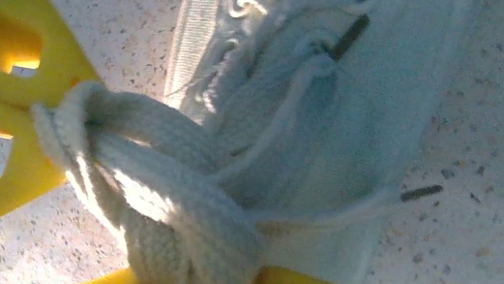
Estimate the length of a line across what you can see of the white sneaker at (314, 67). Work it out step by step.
Actual span: about 8.7 cm
Edge pixels: (176, 28), (435, 101)
Span in the image = sqrt((435 - 176)^2 + (101 - 28)^2) = 269 px
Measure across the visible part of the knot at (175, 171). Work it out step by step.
Actual span: about 2.7 cm
Edge pixels: (106, 223), (217, 141)
Span in the image = sqrt((217 - 106)^2 + (223 - 141)^2) = 138 px
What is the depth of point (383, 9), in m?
0.095
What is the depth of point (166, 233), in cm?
7.1
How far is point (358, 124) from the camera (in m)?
0.098
